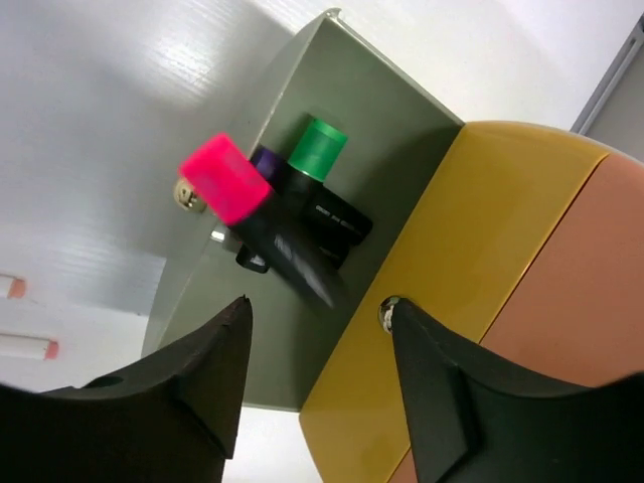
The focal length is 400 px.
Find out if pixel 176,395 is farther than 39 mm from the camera yes
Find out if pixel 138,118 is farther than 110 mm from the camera yes
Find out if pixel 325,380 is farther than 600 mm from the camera no
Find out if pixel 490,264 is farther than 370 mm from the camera no
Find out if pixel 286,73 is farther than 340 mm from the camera no
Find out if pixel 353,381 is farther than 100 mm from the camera yes
